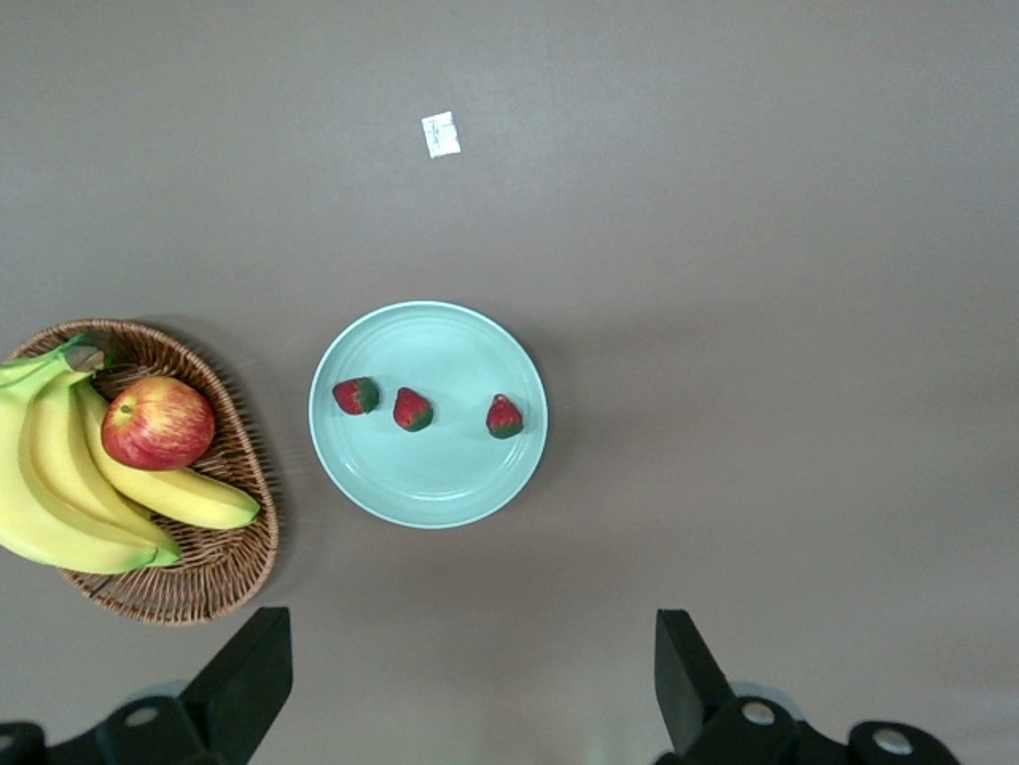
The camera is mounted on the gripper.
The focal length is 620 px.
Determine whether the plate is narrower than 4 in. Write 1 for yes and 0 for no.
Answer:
0
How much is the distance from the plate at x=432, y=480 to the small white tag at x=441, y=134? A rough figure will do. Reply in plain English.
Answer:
From the plate to the small white tag it is 11 in.
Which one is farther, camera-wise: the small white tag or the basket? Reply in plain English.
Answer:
In terms of distance to the camera, between the small white tag and the basket the larger belongs to the basket.
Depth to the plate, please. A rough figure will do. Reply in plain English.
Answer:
The range from the camera to the plate is 22 in.
